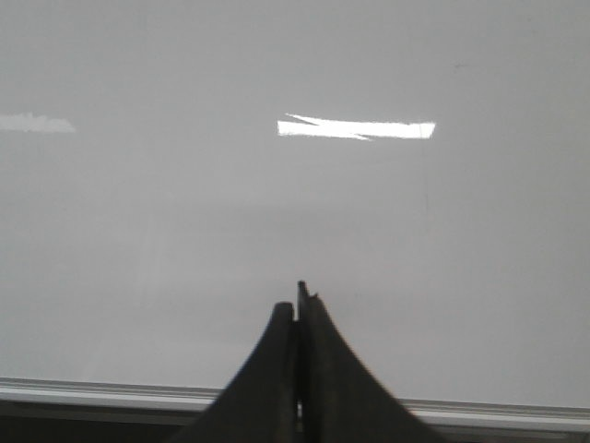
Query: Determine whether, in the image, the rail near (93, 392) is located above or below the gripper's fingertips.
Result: Below
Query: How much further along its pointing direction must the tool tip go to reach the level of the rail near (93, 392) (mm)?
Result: Approx. 190 mm
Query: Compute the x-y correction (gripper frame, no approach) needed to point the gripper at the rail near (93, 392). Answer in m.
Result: Left: 0.162 m, down: 0.191 m
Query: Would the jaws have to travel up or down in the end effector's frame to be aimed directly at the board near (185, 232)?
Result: Down
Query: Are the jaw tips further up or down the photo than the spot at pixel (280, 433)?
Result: Up
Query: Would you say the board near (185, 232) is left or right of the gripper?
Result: Left
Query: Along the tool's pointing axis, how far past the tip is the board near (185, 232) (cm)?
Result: Approx. 22.1 cm
